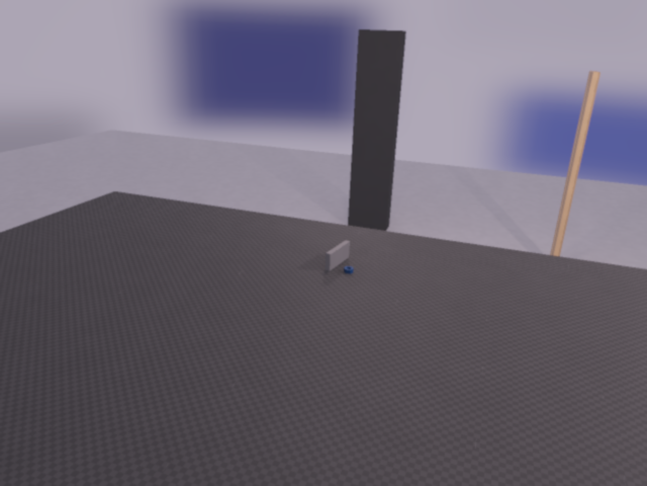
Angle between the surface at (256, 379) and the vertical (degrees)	90
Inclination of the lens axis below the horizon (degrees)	21
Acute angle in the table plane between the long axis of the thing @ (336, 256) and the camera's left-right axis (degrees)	61
